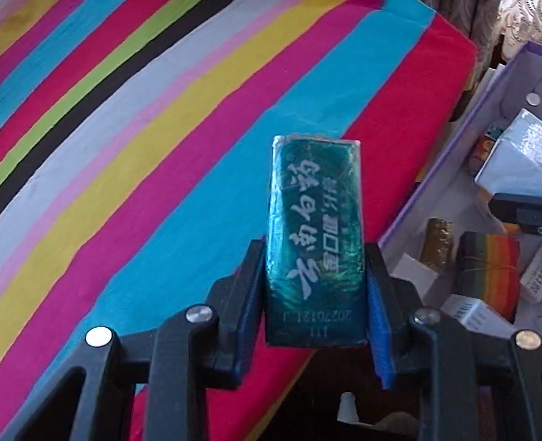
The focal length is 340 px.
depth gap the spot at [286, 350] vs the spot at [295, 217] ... 8.0cm
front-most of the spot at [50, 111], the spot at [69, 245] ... The spot at [69, 245]
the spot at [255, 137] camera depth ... 26.1cm
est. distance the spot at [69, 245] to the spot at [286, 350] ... 18.8cm
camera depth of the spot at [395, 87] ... 26.0cm
